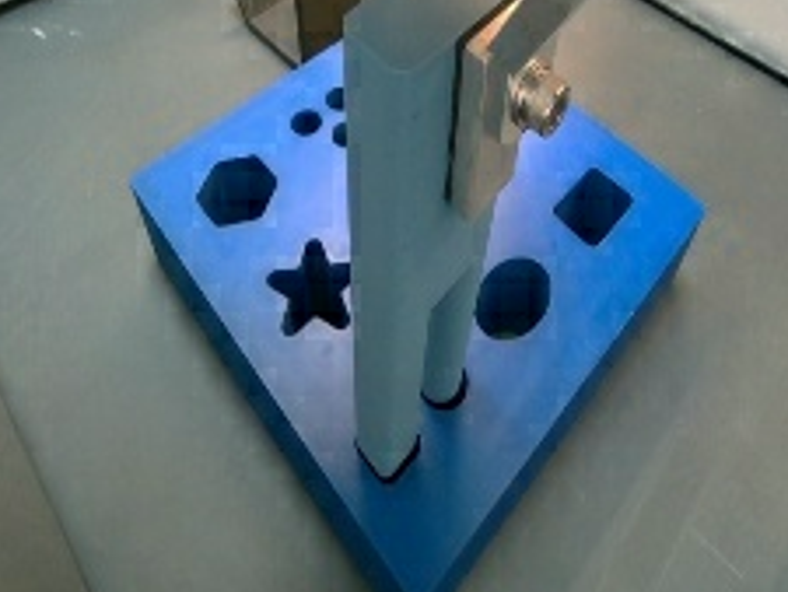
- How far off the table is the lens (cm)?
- The camera is at 26.0 centimeters.
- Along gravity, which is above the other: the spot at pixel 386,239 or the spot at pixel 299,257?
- It's the spot at pixel 386,239.
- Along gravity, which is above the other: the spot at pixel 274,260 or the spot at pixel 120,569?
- It's the spot at pixel 274,260.
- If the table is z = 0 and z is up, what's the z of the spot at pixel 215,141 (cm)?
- Its height is 4.8 centimeters.
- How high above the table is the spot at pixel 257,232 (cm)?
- It's 4.8 centimeters up.
